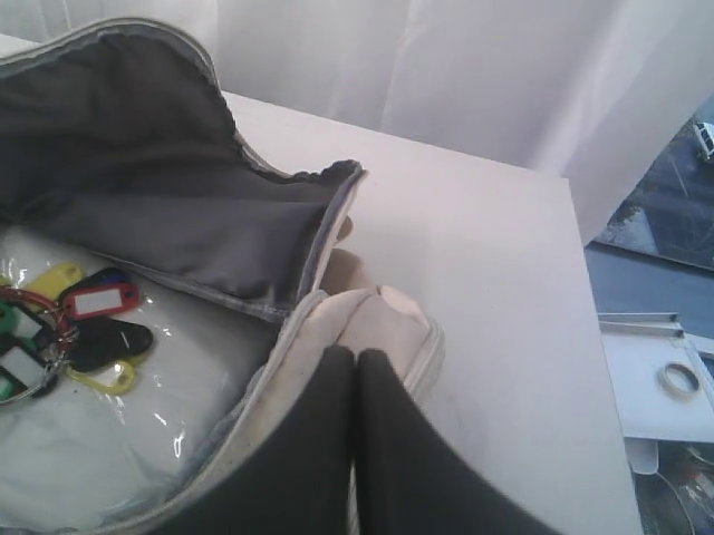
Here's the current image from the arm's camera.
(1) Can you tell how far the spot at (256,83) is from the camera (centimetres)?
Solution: Approximately 78.1 centimetres.
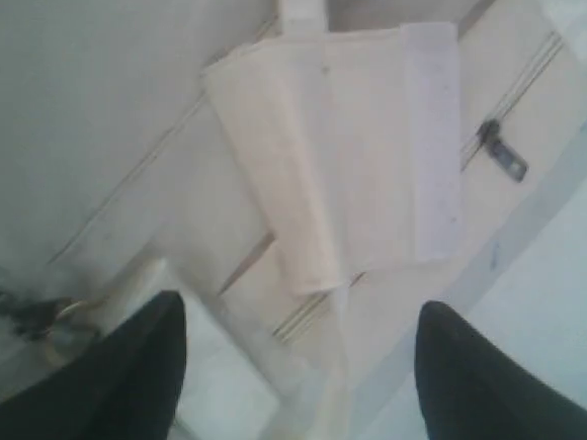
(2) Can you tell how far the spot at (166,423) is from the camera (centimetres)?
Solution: Approximately 10.9 centimetres.
